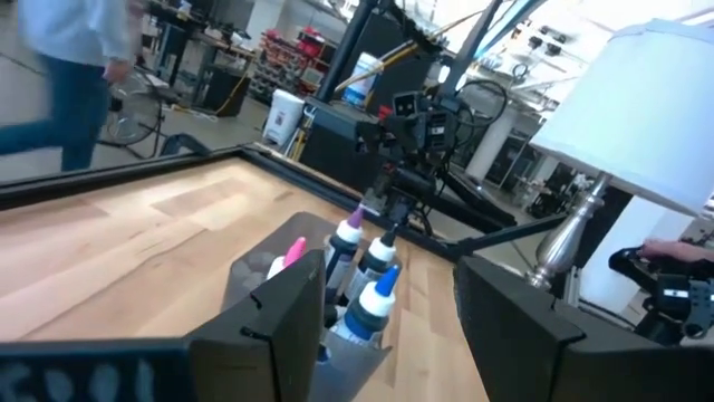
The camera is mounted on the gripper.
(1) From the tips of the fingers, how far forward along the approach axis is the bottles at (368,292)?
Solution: 16.0 cm
